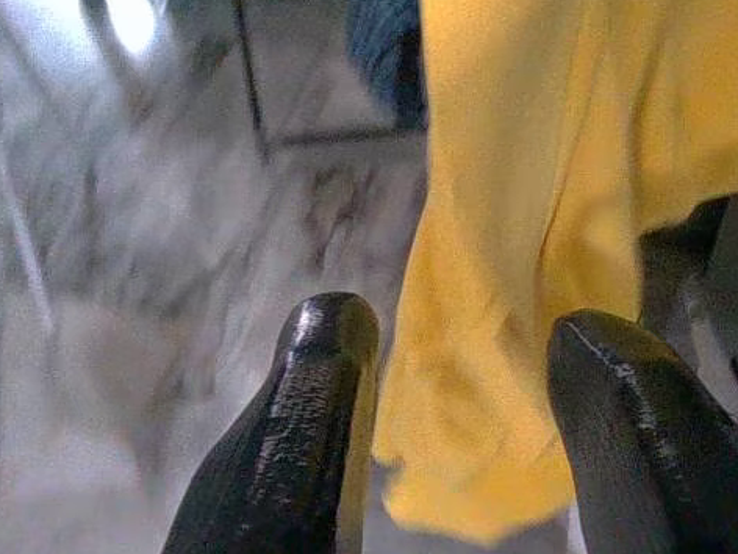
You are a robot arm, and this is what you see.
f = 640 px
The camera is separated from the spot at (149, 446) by 857 millimetres.
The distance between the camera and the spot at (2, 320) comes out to 1003 millimetres.
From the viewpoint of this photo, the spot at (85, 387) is 919 millimetres away.
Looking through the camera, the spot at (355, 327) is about 88 millimetres away.
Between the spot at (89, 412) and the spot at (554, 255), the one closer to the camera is the spot at (554, 255).
